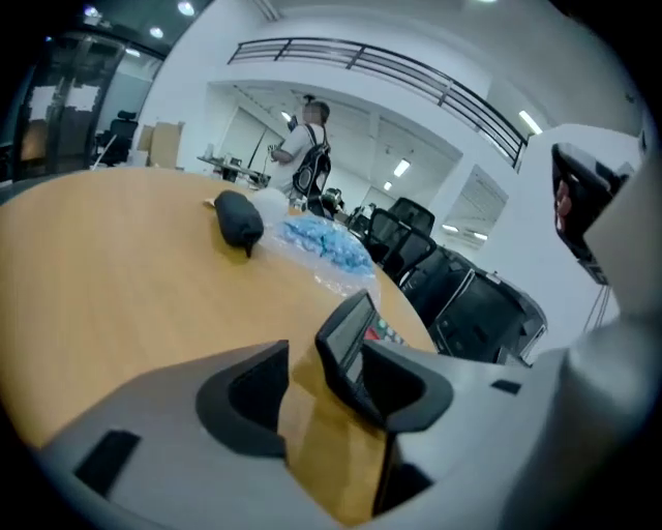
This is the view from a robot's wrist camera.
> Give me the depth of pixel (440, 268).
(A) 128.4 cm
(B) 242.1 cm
(A) 128.4 cm
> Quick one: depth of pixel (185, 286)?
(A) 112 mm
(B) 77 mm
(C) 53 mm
(A) 112 mm
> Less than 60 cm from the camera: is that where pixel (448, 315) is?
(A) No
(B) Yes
(A) No
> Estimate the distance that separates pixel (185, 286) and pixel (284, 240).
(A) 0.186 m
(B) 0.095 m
(A) 0.186 m
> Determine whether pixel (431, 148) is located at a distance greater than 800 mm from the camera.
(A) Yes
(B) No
(A) Yes
